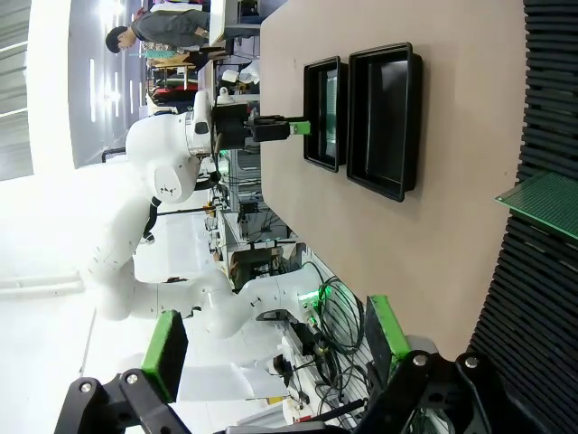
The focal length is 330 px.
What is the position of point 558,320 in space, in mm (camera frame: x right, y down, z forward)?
(217, 77, 191)

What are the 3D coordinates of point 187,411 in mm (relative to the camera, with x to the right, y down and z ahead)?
(-966, 1753, 2617)

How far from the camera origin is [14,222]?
3225mm

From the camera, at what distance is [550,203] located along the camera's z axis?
0.159 meters

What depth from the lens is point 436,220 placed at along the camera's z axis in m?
0.360

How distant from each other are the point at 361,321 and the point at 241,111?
1.954 ft

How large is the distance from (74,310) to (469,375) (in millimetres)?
4575

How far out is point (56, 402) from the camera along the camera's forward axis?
7.432ft

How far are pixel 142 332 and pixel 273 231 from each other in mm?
1925

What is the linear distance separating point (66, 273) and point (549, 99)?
4.872 m

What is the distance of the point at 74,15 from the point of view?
2.869m

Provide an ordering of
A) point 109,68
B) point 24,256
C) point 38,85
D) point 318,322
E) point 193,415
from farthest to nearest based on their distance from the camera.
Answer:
point 109,68, point 24,256, point 38,85, point 193,415, point 318,322

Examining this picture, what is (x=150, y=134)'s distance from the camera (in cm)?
54.7

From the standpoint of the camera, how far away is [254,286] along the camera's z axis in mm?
1004

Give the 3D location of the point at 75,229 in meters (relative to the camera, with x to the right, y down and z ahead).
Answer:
(-2.792, 0.056, 3.612)

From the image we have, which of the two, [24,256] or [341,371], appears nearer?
[341,371]

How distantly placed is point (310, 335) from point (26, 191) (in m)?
4.084

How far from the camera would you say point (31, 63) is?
8.766ft

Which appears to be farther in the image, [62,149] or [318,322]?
[62,149]

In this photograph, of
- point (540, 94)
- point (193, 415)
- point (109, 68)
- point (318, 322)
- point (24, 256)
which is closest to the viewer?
point (540, 94)

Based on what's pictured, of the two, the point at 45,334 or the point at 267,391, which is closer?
the point at 267,391

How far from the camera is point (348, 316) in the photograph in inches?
35.61

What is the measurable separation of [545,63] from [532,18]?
4.0cm
